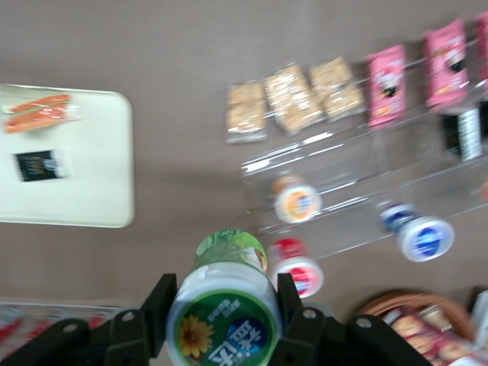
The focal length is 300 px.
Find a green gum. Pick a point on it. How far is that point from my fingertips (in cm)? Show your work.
Where the fingertips would meet: at (228, 284), depth: about 15.5 cm
Green gum: at (225, 309), depth: about 12.7 cm
Ahead = object depth - fingertip depth = 12.7 - 15.5 = -2.8 cm
Right of the fingertips: about 0.0 cm
Down from the fingertips: about 0.1 cm
Total distance = sqrt(ahead^2 + right^2 + down^2) = sqrt((-2.8)^2 + 0.0^2 + 0.1^2) = 2.8 cm
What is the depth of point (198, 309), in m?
0.13
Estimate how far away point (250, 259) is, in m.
0.16
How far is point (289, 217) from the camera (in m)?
0.43
